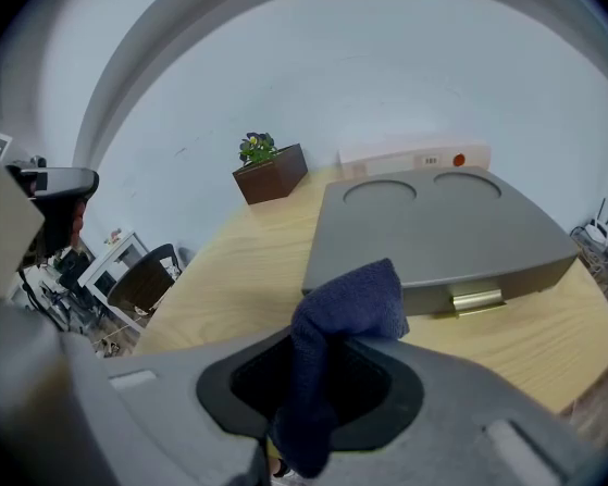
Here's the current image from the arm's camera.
Do you see a flat grey box anywhere? Yes or no?
Answer: yes
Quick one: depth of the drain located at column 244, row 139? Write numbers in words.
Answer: not in view
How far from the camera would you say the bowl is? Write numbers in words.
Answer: not in frame
Which is closer to where the photo was taken from, the dark blue cloth or pixel column 226, row 207?
Answer: the dark blue cloth
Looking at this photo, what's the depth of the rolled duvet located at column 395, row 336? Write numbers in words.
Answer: rolled duvet not visible
